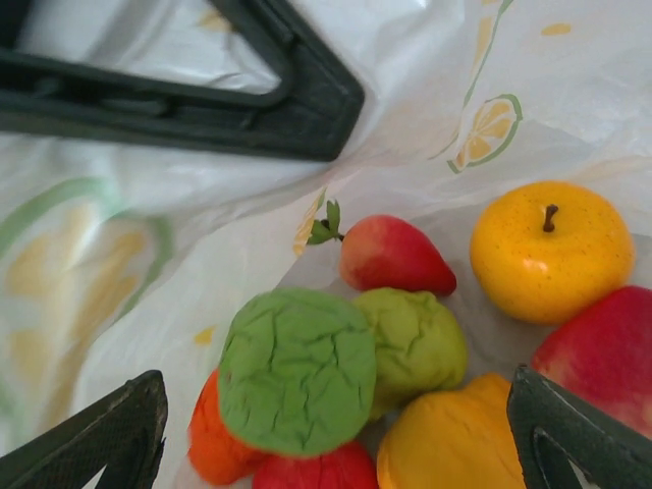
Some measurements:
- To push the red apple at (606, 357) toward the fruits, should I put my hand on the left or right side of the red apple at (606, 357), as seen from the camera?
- right
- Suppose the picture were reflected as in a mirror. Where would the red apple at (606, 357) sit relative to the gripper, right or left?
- left
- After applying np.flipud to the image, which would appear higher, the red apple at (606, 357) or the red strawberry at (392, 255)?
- the red apple
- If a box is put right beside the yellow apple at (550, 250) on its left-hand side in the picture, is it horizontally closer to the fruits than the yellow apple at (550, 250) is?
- yes
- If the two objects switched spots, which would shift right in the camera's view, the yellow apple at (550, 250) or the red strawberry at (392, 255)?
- the red strawberry
